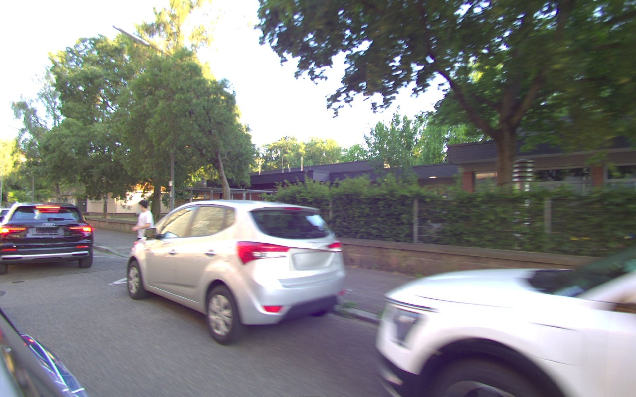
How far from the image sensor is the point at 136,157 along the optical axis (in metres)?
15.6

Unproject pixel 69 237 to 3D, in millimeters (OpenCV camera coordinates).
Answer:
(-5425, 871, 7344)

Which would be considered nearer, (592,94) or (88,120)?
(592,94)

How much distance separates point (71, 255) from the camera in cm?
735

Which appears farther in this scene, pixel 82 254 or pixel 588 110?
pixel 82 254

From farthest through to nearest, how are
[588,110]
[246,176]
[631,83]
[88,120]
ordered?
[88,120] > [246,176] > [588,110] > [631,83]

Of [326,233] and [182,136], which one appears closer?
[326,233]

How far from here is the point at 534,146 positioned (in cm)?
854

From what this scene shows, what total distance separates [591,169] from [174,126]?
1659 cm

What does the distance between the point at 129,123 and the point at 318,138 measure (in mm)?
57433

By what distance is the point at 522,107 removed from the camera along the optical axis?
6857mm

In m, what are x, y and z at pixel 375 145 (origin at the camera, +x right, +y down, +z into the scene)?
(9.92, -7.95, 52.29)

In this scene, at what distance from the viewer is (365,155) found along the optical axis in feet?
179

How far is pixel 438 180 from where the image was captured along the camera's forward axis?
19.9m

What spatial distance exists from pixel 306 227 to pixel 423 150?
39.5 meters

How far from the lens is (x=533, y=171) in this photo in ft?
20.0

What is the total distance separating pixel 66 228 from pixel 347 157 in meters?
58.7

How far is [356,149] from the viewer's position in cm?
6265

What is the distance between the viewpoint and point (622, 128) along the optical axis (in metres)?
5.91

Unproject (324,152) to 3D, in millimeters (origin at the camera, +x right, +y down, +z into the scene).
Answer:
(2401, -9143, 69211)

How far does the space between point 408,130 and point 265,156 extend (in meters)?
35.8

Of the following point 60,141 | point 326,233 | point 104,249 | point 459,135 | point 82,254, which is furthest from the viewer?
point 459,135

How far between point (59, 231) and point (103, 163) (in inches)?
562
